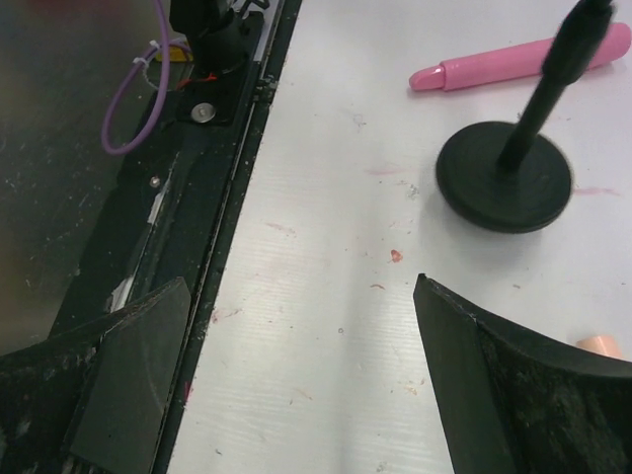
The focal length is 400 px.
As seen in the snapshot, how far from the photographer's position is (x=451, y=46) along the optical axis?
489 mm

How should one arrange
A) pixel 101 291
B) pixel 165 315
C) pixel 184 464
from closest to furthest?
pixel 165 315 < pixel 184 464 < pixel 101 291

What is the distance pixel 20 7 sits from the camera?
1.961 feet

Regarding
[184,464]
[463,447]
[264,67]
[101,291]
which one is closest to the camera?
[463,447]

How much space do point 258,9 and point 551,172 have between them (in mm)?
449

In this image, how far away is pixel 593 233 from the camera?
0.362m

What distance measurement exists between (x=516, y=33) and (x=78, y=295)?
1.896 feet

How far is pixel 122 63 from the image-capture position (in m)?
0.522

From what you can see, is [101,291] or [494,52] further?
[494,52]

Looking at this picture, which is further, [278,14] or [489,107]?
[278,14]

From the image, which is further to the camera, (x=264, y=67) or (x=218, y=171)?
(x=264, y=67)

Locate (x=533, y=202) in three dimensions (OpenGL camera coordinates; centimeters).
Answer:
(16.8, 2.7, -30.4)

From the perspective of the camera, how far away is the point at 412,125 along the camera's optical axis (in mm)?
437

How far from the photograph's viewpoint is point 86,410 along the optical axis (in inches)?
3.27

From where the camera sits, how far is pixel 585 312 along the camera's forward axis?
331 mm

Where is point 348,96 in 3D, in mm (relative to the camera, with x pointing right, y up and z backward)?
(39, 164, -464)

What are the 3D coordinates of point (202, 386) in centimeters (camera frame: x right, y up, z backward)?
(-9.5, -12.5, -33.0)

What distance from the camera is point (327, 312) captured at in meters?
0.350

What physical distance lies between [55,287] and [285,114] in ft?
0.979

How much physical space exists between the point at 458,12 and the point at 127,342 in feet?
1.886

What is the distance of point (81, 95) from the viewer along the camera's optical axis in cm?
50.1

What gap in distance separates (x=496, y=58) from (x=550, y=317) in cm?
28.1

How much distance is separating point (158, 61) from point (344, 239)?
0.360m
